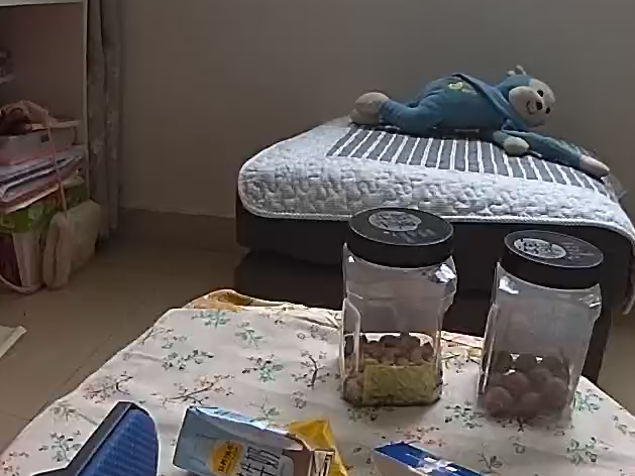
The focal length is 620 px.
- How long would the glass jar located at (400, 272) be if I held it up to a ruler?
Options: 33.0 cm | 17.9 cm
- 17.9 cm
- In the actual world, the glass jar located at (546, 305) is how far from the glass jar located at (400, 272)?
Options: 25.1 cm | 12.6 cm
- 12.6 cm
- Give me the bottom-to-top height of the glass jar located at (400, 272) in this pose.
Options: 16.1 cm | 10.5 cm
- 16.1 cm
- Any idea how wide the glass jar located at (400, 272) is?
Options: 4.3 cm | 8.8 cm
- 8.8 cm
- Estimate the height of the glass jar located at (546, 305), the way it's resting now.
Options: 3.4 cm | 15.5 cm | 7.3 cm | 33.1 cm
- 15.5 cm
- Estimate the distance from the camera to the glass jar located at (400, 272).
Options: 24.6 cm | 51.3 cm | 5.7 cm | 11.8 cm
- 51.3 cm
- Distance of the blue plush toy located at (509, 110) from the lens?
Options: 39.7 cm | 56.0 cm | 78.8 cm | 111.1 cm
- 111.1 cm
